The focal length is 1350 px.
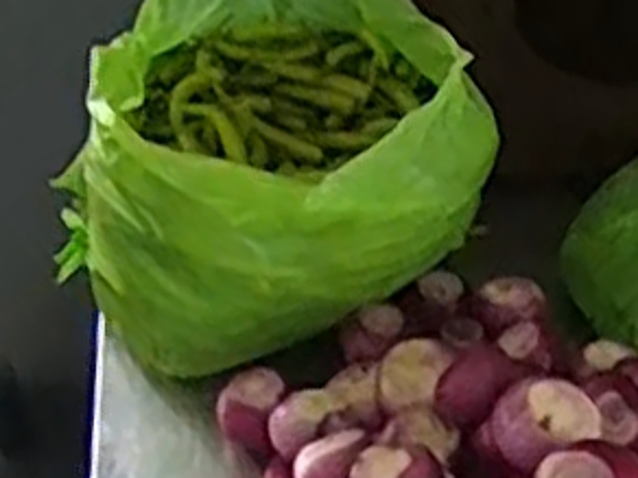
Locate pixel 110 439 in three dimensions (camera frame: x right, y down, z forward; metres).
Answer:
(-0.129, 0.124, 0.839)

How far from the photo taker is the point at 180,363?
85.8cm

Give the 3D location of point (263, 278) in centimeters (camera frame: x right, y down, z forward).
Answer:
(-3.3, 2.3, 79.9)

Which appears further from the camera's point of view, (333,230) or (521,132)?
(521,132)

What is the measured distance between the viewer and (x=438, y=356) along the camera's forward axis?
2.610ft

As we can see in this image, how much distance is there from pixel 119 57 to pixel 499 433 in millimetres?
326

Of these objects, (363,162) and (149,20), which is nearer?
(363,162)

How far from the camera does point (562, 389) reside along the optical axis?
69.4 centimetres

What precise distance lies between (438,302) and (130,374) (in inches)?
8.17

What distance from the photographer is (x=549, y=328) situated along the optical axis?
842 millimetres

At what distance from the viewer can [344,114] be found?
0.87 meters

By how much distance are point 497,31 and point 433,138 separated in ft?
0.65

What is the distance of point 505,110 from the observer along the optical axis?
0.98m

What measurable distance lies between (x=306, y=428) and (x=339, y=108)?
21.7 centimetres

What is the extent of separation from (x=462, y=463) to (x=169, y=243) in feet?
0.69

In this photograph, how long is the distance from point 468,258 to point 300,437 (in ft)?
1.07

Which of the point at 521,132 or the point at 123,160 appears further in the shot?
the point at 521,132

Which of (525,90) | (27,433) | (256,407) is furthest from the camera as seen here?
(27,433)

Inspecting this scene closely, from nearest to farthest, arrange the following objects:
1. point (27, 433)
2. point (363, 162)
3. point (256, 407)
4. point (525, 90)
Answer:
1. point (363, 162)
2. point (256, 407)
3. point (525, 90)
4. point (27, 433)

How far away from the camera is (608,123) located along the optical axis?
1.06 meters

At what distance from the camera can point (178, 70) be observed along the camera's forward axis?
0.89 metres

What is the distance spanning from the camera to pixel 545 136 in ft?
3.33

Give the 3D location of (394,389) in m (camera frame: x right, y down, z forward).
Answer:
(0.044, 0.087, 0.778)
